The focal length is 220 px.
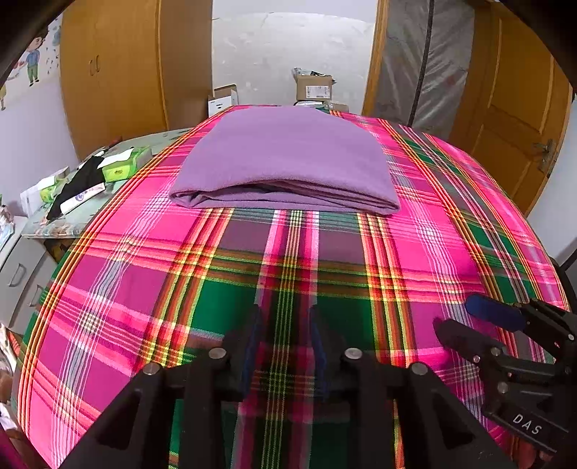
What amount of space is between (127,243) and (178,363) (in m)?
0.118

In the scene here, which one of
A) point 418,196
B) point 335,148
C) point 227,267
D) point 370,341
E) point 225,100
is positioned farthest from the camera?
point 225,100

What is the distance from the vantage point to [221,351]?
75 millimetres

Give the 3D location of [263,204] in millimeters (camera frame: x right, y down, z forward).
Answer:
(-20, -42, 191)

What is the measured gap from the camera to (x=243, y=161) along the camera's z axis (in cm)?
17.8

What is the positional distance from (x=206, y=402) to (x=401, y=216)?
21.5cm

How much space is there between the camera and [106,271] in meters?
0.136

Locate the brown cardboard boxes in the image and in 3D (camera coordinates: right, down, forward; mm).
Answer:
(312, 87), at (143, -887, 941)

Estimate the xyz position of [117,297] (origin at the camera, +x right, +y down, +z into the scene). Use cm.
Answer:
(-12.2, 3.2, 12.3)

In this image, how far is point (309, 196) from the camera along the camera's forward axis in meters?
0.188

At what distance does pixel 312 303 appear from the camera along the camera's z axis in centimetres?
13.4

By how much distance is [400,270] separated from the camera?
0.152 meters

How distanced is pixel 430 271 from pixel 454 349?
0.071m

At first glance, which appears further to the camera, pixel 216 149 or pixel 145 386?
pixel 216 149

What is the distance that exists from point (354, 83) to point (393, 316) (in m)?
1.371

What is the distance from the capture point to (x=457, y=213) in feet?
0.700

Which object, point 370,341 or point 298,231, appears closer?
point 370,341

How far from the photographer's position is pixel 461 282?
14.6cm
